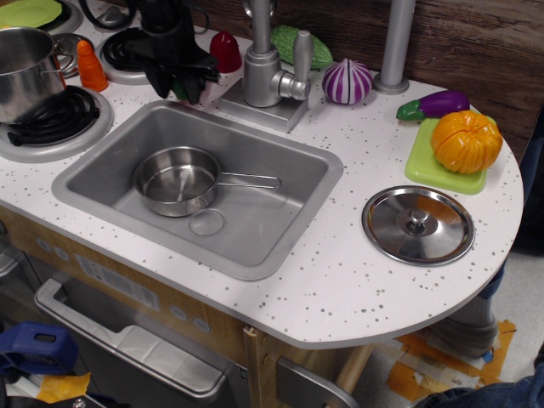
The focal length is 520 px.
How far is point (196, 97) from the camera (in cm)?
56.1
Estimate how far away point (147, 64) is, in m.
0.54
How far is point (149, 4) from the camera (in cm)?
46.0
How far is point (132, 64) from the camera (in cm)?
55.5
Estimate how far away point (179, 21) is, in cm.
48.9
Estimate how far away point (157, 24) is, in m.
0.48
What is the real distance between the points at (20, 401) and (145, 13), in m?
0.34
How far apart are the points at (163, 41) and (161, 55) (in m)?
0.02
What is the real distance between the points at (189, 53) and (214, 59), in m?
0.03
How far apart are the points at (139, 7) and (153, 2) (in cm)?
1.6
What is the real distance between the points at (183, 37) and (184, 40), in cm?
0.4
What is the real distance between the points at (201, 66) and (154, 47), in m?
0.05
